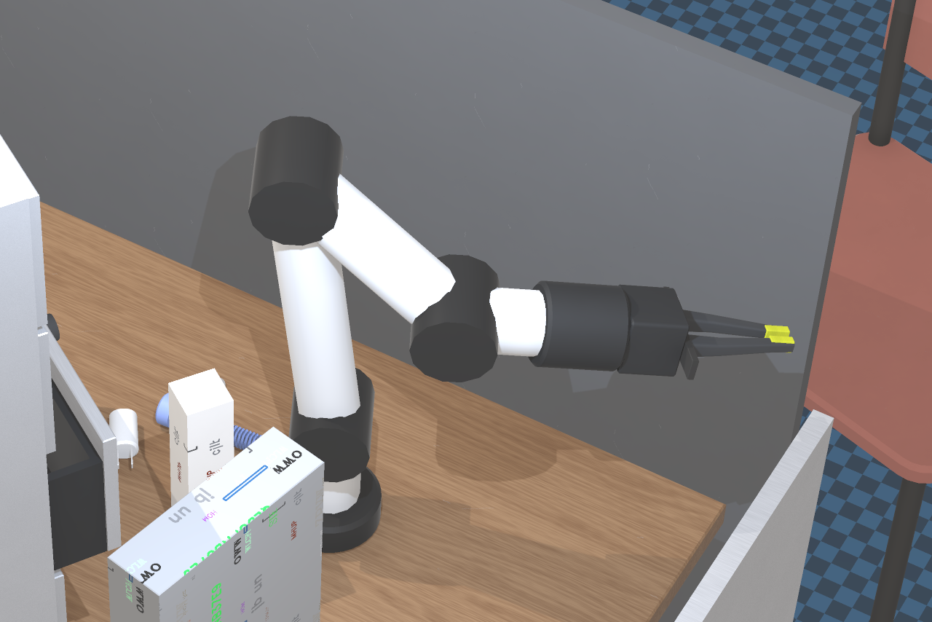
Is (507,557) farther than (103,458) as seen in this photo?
Yes

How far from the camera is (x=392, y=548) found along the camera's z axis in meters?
2.836

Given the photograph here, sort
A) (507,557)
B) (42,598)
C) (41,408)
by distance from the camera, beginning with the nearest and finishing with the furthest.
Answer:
1. (41,408)
2. (42,598)
3. (507,557)

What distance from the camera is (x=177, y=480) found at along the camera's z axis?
2769 millimetres

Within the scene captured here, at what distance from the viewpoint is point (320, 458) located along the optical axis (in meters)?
2.745

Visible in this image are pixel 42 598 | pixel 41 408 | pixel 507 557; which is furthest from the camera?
pixel 507 557

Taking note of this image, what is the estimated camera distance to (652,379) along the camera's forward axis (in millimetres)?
3040

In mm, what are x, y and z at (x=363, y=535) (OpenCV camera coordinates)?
(-92, 203, 2827)

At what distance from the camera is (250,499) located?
2509 millimetres

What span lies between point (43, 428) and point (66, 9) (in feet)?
2.554

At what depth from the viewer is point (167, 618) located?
8.093ft

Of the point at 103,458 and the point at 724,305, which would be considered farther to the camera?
the point at 724,305

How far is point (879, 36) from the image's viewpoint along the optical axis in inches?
189.27

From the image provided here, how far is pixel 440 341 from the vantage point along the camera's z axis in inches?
100.66

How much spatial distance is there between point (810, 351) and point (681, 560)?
237 millimetres

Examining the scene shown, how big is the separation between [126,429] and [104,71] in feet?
1.470

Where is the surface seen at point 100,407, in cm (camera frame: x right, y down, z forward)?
(-34.3, 9.1, 293.8)

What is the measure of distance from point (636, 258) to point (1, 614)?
71.5cm

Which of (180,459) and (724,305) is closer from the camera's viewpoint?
(180,459)

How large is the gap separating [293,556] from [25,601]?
0.744ft

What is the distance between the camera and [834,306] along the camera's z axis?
3.749 m

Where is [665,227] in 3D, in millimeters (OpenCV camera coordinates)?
(184, -77, 2898)

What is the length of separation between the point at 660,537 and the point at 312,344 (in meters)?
0.410
